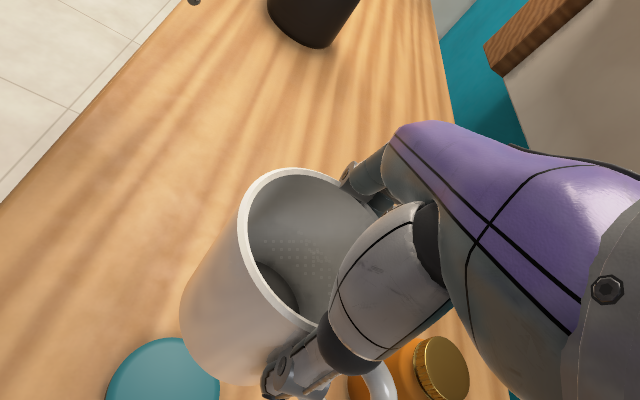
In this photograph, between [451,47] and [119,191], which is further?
[451,47]

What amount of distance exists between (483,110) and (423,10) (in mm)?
817

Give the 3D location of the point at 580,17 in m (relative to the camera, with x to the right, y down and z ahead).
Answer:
(1.052, -0.737, 1.483)

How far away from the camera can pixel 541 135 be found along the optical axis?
55.16 inches

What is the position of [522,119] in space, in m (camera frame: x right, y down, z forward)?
(0.840, -0.334, 1.523)

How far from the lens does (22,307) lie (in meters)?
0.351

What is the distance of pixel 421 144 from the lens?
0.361 feet

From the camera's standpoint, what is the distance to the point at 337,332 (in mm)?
106

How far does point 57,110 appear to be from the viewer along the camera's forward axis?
150.2cm

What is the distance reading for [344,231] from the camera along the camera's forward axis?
194 mm

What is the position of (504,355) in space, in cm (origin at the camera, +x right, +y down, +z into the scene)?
(3.2, 2.7, 6.4)

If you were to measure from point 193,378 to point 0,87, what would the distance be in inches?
65.06

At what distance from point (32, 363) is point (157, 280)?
13.1 cm

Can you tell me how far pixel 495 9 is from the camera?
250.5cm

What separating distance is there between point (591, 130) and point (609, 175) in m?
1.460

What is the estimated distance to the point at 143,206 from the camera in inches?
18.37

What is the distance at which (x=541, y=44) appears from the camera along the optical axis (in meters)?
1.622

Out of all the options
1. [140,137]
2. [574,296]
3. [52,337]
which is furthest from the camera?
[140,137]

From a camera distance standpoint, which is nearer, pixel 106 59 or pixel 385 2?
pixel 385 2

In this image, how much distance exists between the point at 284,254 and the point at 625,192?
181mm

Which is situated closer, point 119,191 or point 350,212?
point 350,212

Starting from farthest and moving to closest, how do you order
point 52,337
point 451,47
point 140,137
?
1. point 451,47
2. point 140,137
3. point 52,337

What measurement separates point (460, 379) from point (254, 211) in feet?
1.150
